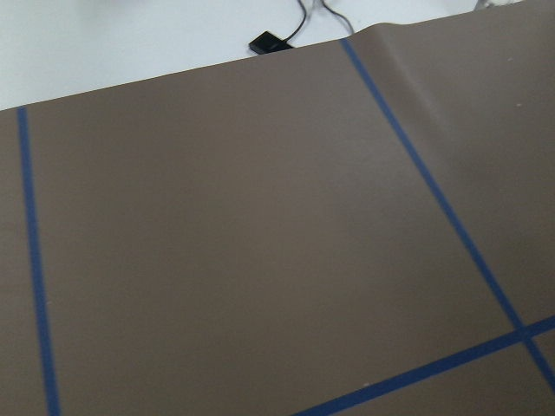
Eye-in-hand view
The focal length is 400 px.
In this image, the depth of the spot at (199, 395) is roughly 0.33m.
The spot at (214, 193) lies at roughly 0.42m from the camera.
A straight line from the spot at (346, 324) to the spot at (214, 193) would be 0.18m long.
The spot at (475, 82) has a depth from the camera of 0.50m.
